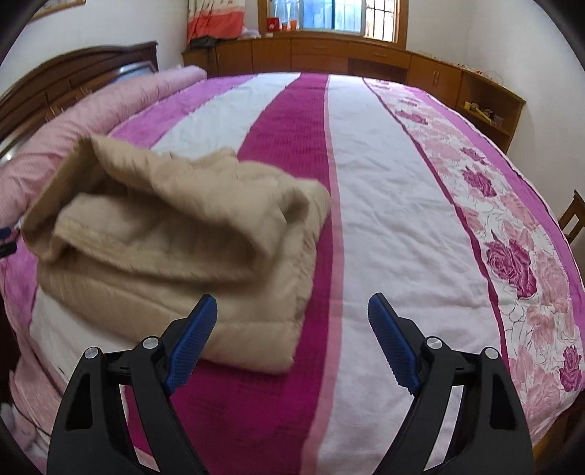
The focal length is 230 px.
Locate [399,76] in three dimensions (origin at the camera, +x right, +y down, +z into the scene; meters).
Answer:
(1.039, -1.567, 1.568)

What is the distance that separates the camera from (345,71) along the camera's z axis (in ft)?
5.377

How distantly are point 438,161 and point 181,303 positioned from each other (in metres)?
0.509

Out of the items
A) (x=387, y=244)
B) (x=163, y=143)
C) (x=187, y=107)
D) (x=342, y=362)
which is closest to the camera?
(x=342, y=362)

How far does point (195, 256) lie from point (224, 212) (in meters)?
0.047

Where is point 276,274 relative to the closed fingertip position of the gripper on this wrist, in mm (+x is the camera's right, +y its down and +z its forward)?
(-11, -10, 36)

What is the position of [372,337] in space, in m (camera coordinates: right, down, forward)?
(0.074, 0.089, 0.183)

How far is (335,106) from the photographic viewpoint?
61.3 cm

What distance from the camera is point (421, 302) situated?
0.201 meters

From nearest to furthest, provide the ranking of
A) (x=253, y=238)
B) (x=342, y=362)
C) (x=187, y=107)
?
1. (x=253, y=238)
2. (x=342, y=362)
3. (x=187, y=107)

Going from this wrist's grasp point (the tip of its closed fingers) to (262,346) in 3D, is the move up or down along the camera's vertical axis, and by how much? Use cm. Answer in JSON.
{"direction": "down", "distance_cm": 3.9}

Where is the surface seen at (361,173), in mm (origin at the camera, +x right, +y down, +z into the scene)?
(117, -110, 351)

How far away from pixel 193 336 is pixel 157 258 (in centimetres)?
10.5

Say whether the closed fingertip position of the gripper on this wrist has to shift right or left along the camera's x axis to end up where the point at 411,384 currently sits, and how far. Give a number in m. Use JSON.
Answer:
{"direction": "right", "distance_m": 0.039}

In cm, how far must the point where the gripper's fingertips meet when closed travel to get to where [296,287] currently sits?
3.8

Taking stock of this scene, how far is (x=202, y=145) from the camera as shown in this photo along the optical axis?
458 mm

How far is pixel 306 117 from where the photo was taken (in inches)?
21.28

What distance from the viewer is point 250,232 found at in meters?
0.145

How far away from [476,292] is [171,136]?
2.416ft

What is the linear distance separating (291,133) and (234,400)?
495 millimetres

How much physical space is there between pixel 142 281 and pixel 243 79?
4.581 ft

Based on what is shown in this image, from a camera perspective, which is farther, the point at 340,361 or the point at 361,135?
the point at 361,135

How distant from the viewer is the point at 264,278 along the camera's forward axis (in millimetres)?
162

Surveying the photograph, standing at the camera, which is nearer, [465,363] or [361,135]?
[465,363]

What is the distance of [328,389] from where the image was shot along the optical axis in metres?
0.151

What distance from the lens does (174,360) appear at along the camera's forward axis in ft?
0.204

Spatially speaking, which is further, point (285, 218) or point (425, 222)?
point (425, 222)
